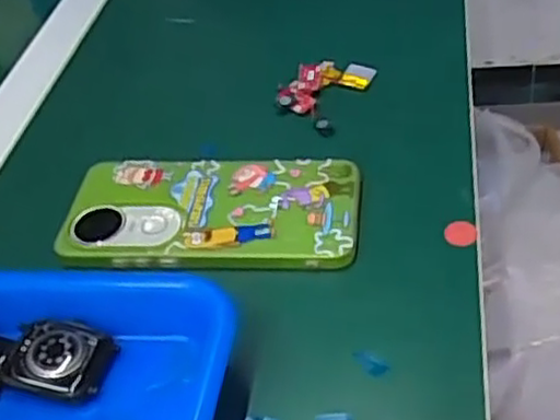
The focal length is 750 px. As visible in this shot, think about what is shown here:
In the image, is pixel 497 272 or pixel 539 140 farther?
pixel 539 140

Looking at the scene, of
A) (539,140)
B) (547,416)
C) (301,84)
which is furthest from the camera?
(539,140)

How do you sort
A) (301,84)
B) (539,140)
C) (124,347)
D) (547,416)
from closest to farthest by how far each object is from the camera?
(124,347), (301,84), (547,416), (539,140)

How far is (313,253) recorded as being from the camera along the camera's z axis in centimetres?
38.2

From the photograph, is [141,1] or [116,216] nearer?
[116,216]

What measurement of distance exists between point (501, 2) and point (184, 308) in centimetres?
97.8

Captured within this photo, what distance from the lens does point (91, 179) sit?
44.1 centimetres

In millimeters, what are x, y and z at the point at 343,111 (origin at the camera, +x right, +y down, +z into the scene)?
(40, -61, 467)

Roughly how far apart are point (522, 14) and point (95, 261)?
95.9 centimetres

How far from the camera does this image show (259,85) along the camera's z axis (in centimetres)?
77.7

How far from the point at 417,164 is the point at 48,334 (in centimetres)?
21.8

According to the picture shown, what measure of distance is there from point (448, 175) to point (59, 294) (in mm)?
216

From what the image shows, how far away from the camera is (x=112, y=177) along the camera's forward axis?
0.439 meters

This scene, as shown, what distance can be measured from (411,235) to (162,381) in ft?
0.498

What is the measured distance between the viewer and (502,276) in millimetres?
771

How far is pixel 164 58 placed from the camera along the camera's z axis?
772 mm

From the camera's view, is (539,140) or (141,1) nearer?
(141,1)

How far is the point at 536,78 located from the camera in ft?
4.101

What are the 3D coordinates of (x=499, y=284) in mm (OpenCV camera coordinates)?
(224, 77, 762)

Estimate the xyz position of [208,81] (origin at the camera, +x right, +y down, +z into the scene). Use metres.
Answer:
(-0.074, -0.132, 0.780)

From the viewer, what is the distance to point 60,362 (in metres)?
0.329

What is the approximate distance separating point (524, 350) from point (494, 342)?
0.027 metres

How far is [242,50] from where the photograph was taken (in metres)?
0.748
